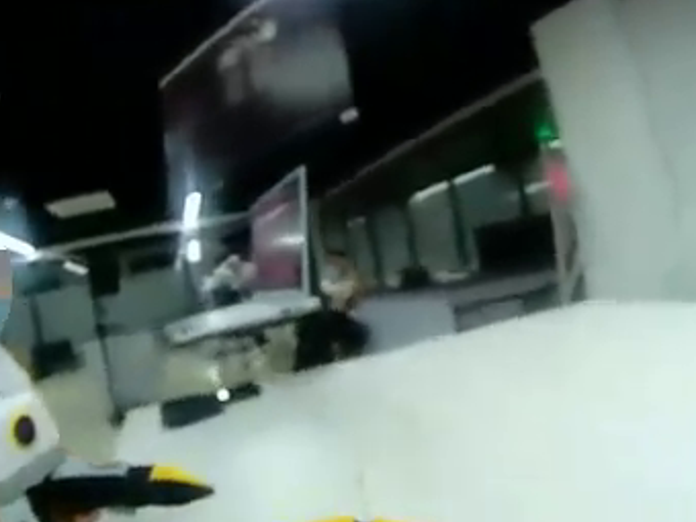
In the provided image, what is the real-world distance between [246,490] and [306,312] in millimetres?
439

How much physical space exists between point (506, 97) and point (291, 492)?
351.7cm

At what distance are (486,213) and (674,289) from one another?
1758mm

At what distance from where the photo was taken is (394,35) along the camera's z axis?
2.920m

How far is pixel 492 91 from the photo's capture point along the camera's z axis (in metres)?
3.293

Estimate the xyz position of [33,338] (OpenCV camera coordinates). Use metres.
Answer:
(-3.209, 0.673, 3.530)

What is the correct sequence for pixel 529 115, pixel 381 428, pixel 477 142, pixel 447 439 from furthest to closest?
pixel 477 142 > pixel 529 115 > pixel 381 428 > pixel 447 439

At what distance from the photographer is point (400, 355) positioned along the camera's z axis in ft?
2.756

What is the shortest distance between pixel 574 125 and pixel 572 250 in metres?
0.833

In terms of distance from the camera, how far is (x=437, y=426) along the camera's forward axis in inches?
17.19

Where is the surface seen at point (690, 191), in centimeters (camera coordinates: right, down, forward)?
(191.5, -47.2, 186.9)

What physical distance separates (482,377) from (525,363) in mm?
92

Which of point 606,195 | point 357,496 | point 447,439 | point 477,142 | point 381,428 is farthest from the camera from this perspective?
point 477,142

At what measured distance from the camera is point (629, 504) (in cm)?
21.3

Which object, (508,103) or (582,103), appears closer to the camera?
(582,103)

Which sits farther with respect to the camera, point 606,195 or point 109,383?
point 109,383

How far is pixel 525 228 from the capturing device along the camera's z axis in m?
3.166

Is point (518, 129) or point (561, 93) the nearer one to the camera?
point (561, 93)

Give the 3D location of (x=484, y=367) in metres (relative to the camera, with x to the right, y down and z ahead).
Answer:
(0.214, 0.163, 0.640)

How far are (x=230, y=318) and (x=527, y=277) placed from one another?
214.7 centimetres

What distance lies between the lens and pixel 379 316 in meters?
2.855

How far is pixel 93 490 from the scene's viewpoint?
250 mm

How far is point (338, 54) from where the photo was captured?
687mm
